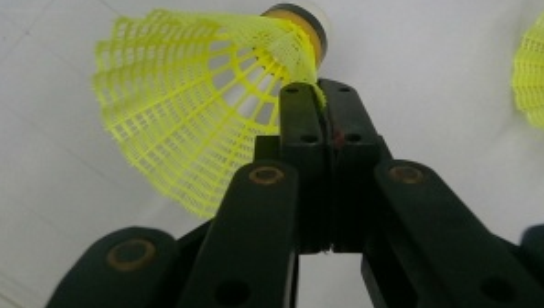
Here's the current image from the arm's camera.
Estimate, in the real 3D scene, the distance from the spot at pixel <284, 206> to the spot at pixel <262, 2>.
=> My estimate is 13.7 cm.
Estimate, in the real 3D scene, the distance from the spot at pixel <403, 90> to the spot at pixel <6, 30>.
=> My estimate is 18.0 cm.
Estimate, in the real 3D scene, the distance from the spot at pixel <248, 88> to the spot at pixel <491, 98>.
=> My estimate is 12.6 cm.
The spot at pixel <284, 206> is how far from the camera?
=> 7.1 cm or so.
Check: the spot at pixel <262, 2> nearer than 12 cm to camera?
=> no
